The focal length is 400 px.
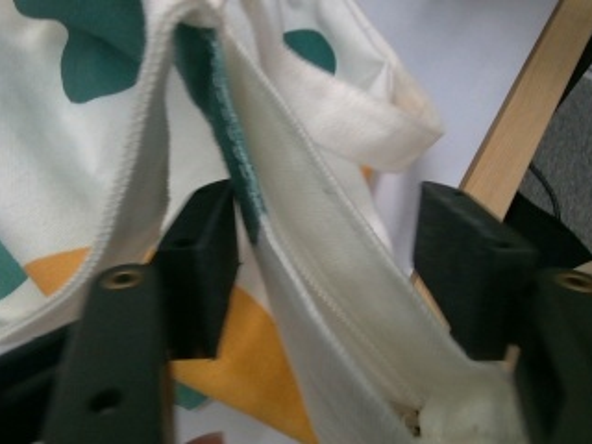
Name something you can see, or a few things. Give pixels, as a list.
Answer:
- white strap [343, 278]

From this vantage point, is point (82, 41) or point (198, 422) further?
point (82, 41)

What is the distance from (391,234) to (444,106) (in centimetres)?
9.4

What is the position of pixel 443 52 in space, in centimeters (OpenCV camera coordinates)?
(9.7, -11.1, 26.1)

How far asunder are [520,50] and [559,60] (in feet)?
0.11

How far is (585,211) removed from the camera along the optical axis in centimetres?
85.8

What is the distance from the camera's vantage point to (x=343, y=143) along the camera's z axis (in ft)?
0.58

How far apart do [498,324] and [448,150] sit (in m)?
0.18

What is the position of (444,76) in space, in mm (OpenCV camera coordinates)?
(95, -93, 254)

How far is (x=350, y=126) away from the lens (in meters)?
0.17

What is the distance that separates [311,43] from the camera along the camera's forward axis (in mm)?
222

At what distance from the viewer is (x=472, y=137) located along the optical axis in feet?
0.79

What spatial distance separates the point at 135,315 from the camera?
6.4cm

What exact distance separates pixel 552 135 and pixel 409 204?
90.0cm

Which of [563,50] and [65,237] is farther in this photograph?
[563,50]

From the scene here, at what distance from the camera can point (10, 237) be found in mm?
160

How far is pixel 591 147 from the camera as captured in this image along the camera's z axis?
91.4cm

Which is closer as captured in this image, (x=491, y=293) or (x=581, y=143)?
(x=491, y=293)
